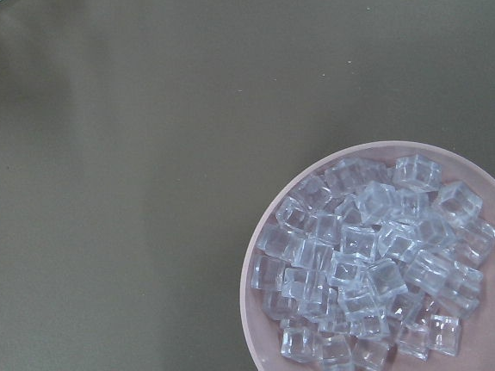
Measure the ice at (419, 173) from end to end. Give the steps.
Actual span ≈ 3.1 cm
Edge pixels: (395, 167), (440, 178)
Span in the image = √((440 − 395)² + (178 − 167)²) = 46 px
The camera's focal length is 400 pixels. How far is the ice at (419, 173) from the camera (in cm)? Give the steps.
Distance from the camera = focal length × actual span ÷ span in the image = 400 × 3.1 ÷ 46 = 27.0 cm
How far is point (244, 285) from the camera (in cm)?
25.7
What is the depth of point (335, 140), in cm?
35.3
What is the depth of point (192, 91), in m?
0.35
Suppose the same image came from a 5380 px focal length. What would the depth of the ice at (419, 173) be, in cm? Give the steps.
Distance from the camera = focal length × actual span ÷ span in the image = 5380 × 3.1 ÷ 46 = 362.6 cm
